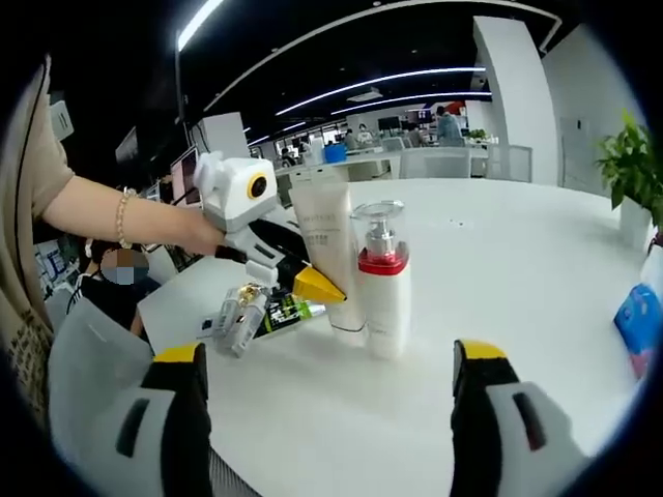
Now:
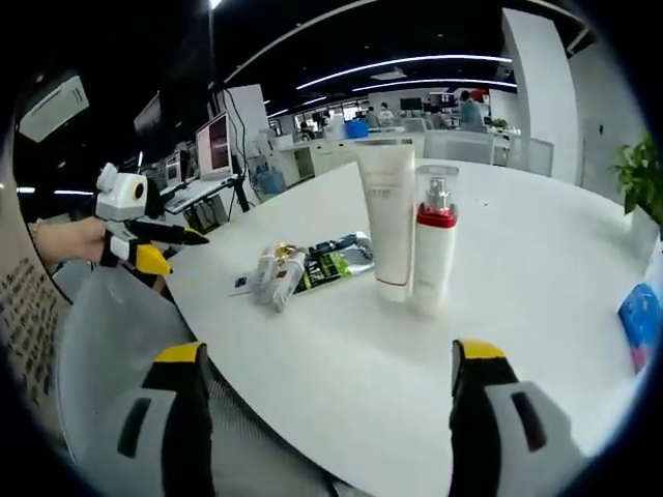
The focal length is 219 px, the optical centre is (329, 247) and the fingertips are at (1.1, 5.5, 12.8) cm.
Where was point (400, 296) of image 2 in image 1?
[358, 341]
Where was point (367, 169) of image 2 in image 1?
[303, 214]
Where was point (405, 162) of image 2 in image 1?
[341, 203]
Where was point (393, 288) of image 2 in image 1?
[348, 334]
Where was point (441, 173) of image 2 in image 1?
[382, 212]
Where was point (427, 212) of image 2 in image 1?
[369, 260]
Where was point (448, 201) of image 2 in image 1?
[393, 243]
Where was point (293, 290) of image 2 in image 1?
[253, 335]
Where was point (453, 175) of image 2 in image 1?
[396, 213]
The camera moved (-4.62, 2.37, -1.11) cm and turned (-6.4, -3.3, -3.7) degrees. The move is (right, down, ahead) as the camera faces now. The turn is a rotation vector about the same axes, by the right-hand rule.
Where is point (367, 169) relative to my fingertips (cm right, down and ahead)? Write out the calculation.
Match in image 1: (303, 214)
Lens distortion: small
With the camera's turn undone = (303, 214) rotated by (6.4, 3.3, 3.7) degrees = (318, 187)
Parallax in x = 318 - 367 = -49 px
Pixels from centre = 318 - 329 = -11 px
Depth = (focal length * move right - pixels from centre * move ahead) / parallax = (219 * (-4.62) - (-11) * (-1.11)) / (-49) = (-1011.78 - 12.21) / (-49) = -1023.99 / (-49) = 20.9 cm
Right of the camera ≈ 3.8 cm
Down from the camera ≈ -7.9 cm
Offset = (right, down, depth) - fingertips = (3.8, -7.9, 20.9) - (1.1, 5.5, 12.8) = (2.7, -13.4, 8.1) cm
If I closed now, would that point be between the fingertips? no
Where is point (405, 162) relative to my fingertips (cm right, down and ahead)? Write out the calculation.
Match in image 1: (341, 203)
Lens distortion: too large to triangulate
Depth ≈ 17.7 cm
Right of the camera ≈ 6.8 cm
Down from the camera ≈ -7.7 cm
Offset = (right, down, depth) - fingertips = (6.8, -7.7, 17.7) - (1.1, 5.5, 12.8) = (5.7, -13.2, 4.9) cm
If I closed now, would that point be between the fingertips? no
